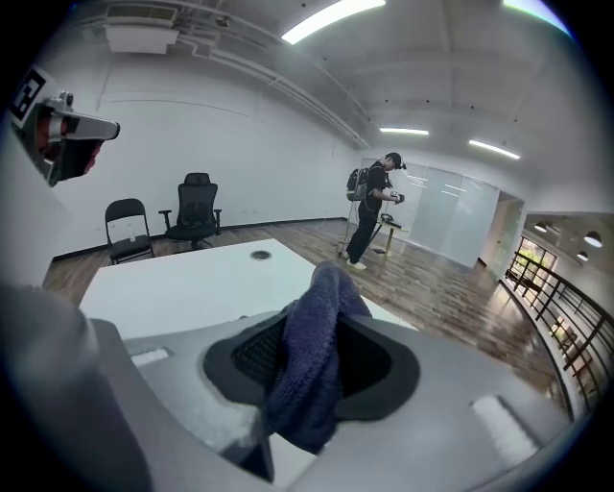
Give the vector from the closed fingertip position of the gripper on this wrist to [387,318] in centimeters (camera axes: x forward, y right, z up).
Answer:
(15.5, 16.5, -10.3)

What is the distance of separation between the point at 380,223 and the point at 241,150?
2.543 m

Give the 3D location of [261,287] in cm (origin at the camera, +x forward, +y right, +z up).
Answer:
(29.7, -10.6, -9.5)

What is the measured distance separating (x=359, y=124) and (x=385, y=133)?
863 mm

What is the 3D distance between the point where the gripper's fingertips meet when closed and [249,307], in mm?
181

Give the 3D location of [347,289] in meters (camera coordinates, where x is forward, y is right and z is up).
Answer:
(0.101, 0.027, -0.033)

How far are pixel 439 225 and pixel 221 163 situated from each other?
512.9 centimetres

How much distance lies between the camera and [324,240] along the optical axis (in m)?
2.814

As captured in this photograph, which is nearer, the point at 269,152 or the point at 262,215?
the point at 269,152

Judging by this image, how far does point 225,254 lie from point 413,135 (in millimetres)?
5143

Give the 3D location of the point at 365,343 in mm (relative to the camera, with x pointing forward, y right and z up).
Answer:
(69, 30, -56)

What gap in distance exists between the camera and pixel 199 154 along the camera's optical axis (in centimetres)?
169.9

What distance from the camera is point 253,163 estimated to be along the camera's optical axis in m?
2.376

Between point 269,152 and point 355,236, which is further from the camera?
point 269,152

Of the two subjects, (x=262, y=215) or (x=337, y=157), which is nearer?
(x=262, y=215)

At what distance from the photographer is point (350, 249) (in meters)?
1.996

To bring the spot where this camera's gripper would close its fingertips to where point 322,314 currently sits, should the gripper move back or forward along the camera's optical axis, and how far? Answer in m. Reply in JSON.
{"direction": "back", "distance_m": 0.024}

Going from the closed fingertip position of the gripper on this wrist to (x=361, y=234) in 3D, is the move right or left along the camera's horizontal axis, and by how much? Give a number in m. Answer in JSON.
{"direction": "right", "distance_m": 0.662}

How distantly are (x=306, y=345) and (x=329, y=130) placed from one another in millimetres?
4401

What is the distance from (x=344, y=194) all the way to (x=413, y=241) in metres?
2.590

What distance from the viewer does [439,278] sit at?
2.007 m

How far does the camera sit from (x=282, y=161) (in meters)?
2.760

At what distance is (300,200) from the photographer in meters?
3.480

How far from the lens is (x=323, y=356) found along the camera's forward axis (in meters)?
0.069

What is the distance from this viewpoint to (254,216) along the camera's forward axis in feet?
9.202

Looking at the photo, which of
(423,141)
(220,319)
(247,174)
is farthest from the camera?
(423,141)

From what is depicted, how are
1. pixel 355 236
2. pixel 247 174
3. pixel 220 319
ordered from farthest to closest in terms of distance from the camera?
pixel 247 174 → pixel 355 236 → pixel 220 319
